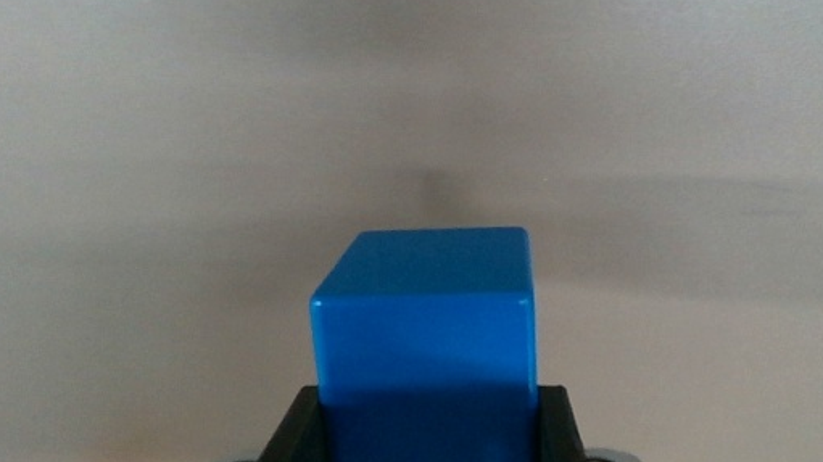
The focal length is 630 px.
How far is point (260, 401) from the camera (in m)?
0.322
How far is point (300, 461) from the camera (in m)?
0.127
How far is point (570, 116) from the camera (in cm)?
24.7
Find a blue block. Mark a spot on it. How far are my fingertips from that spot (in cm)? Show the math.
Where the fingertips would meet: at (433, 414), depth ≈ 16.4 cm
Blue block: at (422, 314), depth ≈ 13.9 cm
Forward = object depth − fingertip depth = 13.9 − 16.4 = -2.5 cm
Right of the fingertips ≈ -0.1 cm
Down from the fingertips ≈ -3.1 cm
Straight-line distance = √(forward² + right² + down²) = √((-2.5)² + (-0.1)² + (-3.1)²) = 4.0 cm
